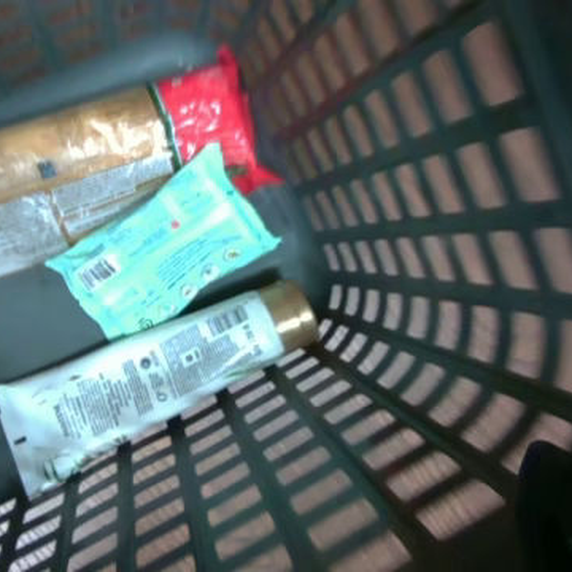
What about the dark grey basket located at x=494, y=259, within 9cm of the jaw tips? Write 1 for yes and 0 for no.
0

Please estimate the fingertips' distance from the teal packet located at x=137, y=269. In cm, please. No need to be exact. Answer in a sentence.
The teal packet located at x=137, y=269 sits 24cm from the gripper's fingertips.

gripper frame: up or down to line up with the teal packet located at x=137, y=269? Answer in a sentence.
In the gripper frame, the vertical direction toward the teal packet located at x=137, y=269 is down.

